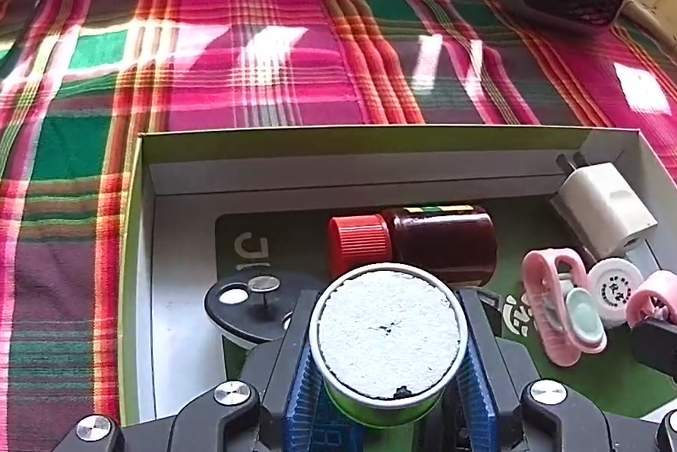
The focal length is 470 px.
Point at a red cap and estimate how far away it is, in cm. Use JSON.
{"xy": [357, 240], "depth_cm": 15.3}
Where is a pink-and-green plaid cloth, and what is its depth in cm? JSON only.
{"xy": [302, 20], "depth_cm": 28.9}
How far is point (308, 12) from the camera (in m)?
0.30
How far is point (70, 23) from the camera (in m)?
0.24
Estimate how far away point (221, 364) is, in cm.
14.2
